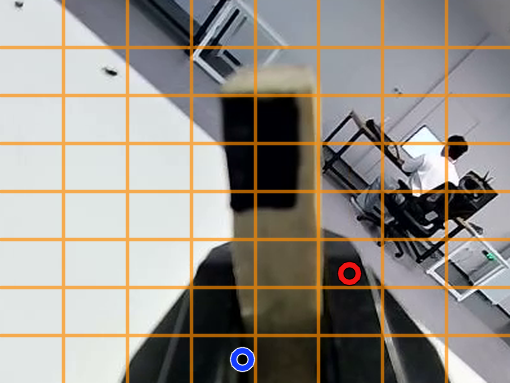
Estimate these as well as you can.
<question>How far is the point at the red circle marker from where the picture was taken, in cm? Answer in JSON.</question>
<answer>{"result_cm": 7.0}</answer>
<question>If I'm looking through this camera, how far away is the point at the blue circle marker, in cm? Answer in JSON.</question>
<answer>{"result_cm": 6.1}</answer>
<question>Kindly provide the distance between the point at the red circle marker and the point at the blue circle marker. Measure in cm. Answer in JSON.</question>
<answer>{"result_cm": 2.5}</answer>
